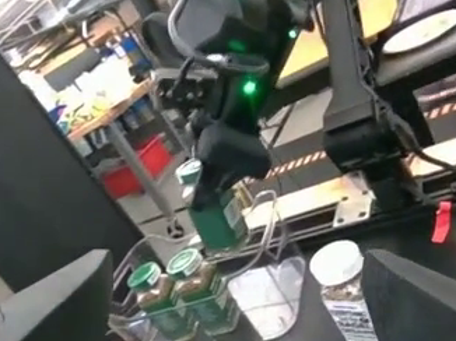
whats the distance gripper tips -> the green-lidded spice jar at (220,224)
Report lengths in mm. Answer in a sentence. The green-lidded spice jar at (220,224) is located 368 mm from the end effector's fingertips.
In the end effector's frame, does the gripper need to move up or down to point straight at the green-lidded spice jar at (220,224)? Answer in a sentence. In the gripper's frame, the vertical direction toward the green-lidded spice jar at (220,224) is down.
